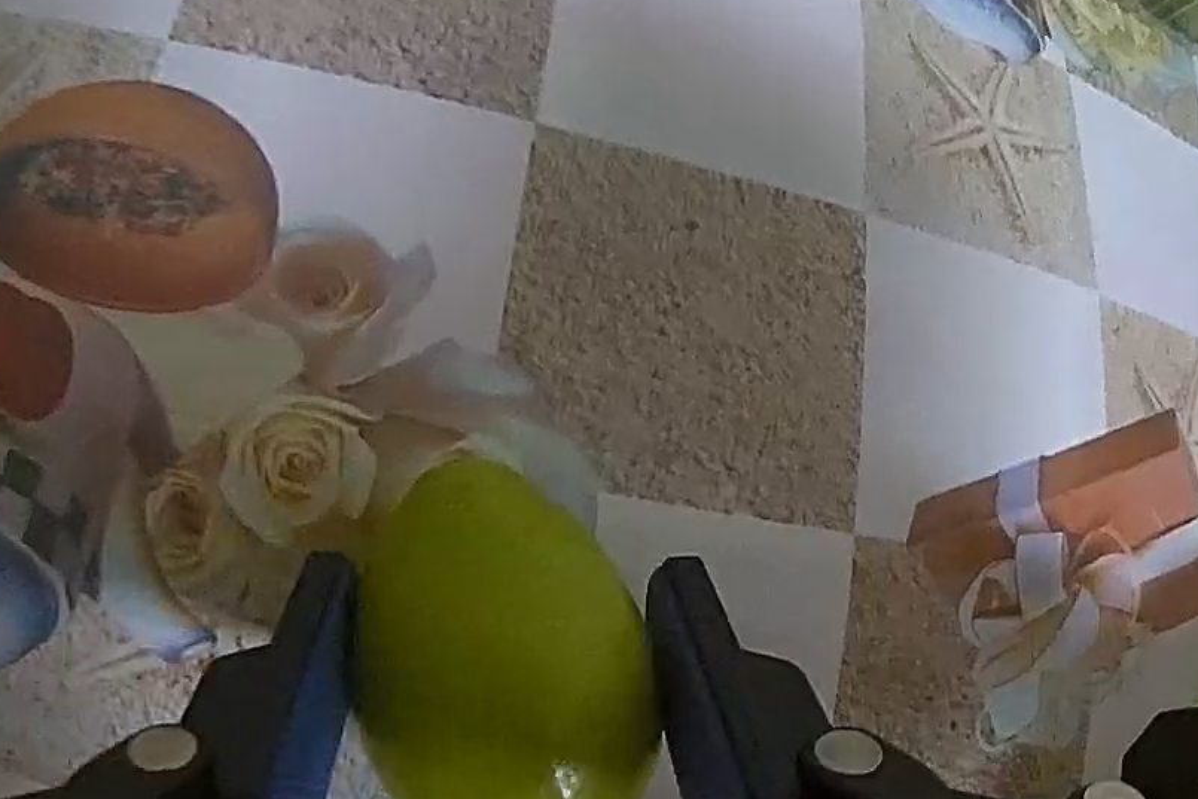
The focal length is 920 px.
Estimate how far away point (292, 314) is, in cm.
14.0
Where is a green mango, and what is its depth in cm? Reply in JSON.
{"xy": [506, 703], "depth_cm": 9.6}
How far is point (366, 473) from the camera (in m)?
0.135
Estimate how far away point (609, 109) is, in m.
0.162
